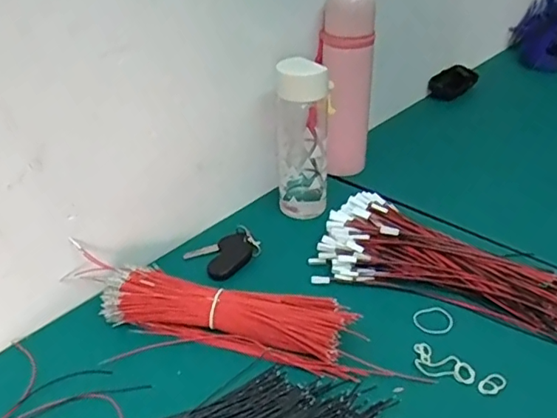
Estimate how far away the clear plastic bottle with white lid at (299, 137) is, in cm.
66.2
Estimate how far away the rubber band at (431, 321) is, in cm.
53.2
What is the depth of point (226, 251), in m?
0.612
